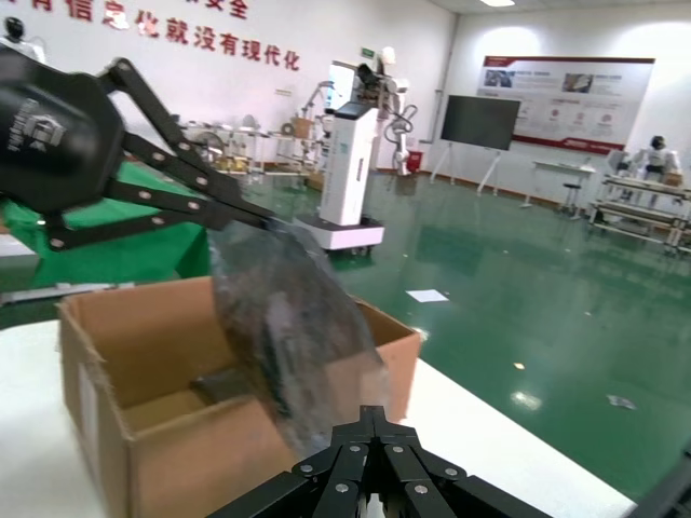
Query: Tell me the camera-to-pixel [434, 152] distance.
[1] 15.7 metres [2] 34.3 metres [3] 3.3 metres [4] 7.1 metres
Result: 4
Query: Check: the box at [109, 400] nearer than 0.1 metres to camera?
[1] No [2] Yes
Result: 1
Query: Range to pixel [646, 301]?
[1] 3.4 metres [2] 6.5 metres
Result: 1
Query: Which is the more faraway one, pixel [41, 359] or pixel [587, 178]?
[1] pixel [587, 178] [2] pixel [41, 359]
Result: 1
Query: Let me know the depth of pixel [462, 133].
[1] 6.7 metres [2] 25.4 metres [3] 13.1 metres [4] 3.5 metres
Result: 1
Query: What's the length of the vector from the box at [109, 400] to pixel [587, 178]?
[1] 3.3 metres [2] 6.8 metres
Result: 2
